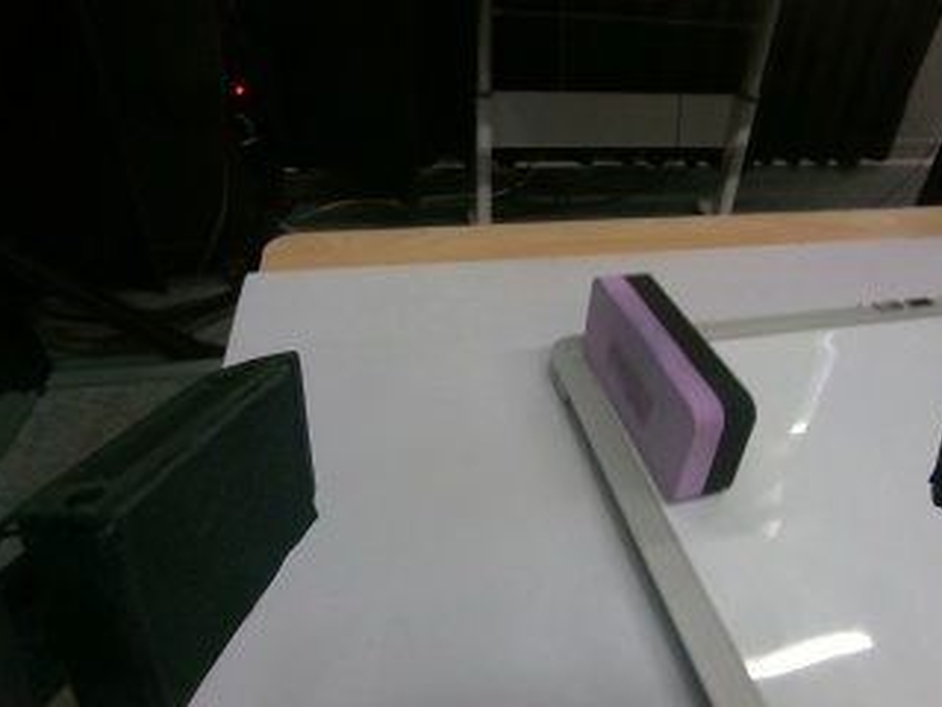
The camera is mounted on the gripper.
Tip to tip, the eraser near [681, 402] measures about 11 cm.
From where the picture was taken, the eraser near [681, 402] is about 24 cm away.
